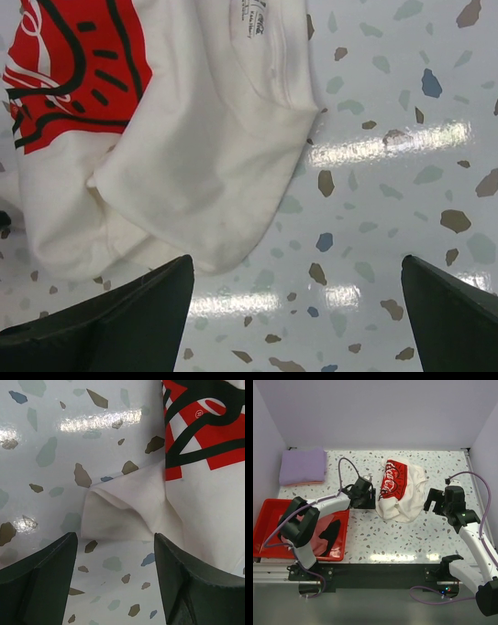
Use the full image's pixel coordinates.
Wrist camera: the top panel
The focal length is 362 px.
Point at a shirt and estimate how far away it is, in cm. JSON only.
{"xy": [201, 163], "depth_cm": 27.6}
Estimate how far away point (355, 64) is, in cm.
26.6
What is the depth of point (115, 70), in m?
0.265
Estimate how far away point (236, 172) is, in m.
0.291
